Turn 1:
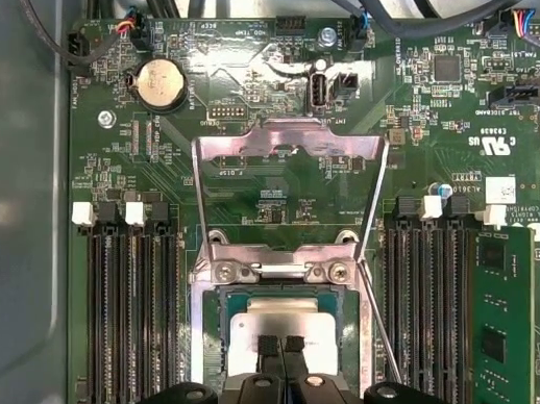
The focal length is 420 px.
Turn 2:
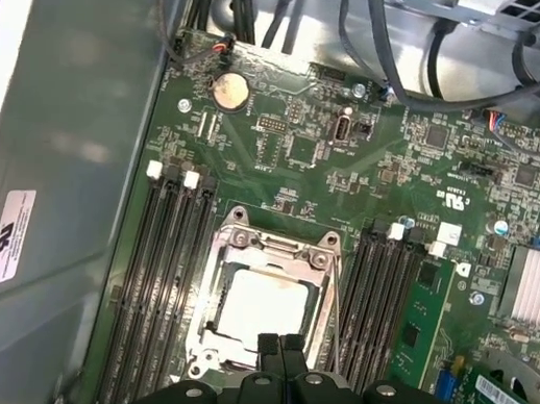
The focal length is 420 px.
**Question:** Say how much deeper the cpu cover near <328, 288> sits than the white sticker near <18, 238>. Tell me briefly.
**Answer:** 11.1 cm farther.

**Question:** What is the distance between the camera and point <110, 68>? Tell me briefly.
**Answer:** It's about 16.2 cm away.

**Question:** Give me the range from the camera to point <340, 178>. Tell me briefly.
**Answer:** About 24.1 cm.

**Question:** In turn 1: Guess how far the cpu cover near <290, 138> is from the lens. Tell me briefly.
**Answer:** I'd estimate 12.5 cm.

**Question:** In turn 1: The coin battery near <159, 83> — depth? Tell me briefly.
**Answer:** Around 16.8 cm.

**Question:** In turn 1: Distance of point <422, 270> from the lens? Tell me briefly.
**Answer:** I'd estimate 17.5 cm.

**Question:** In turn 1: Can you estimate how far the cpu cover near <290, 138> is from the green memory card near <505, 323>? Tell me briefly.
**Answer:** Estimated: 10.7 cm.

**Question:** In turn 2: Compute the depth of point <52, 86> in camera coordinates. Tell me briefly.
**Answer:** 12.1 cm from the camera.

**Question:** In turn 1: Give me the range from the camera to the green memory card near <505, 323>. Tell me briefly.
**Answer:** About 15.4 cm.

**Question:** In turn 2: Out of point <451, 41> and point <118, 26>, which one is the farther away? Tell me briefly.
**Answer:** Point <451, 41>, by depth.

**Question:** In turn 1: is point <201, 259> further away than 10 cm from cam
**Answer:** Yes.

